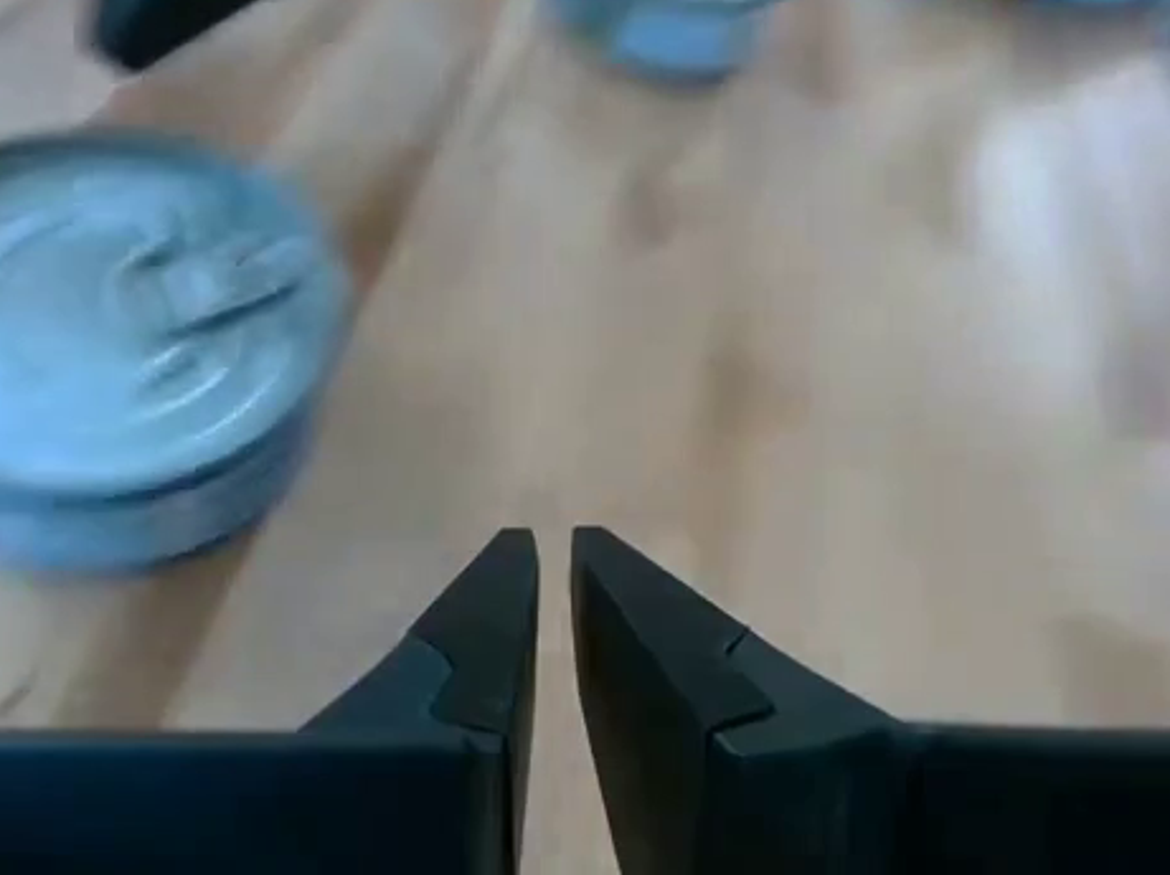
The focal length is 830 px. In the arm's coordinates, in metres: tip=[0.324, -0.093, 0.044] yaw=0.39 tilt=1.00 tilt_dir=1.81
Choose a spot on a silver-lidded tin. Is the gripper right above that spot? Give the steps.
Silver-lidded tin: at (87, 287)
Spot straight below the gripper: (470, 702)
Offset right in the image ≈ -0.078 m
Offset up in the image ≈ 0.057 m
Image right, in the arm's axes = (cos(yaw), sin(yaw)) = (cos(0.39), sin(0.39)) = (0.925, 0.380)
Image up, in the arm's axes = (-sin(yaw), cos(yaw)) = (-0.380, 0.925)
Move = offset right × image right + offset up × image up = -0.078 × (0.925, 0.380) + 0.057 × (-0.380, 0.925) = (-0.094, 0.023) m
New position = tip + move = (0.324, -0.093) + (-0.094, 0.023) = (0.230, -0.070) m
Distance to move = √((-0.094)² + 0.023²) = 0.097 m
Lined up (within 0.02 m)? 0.097 ≥ 0.02, so no
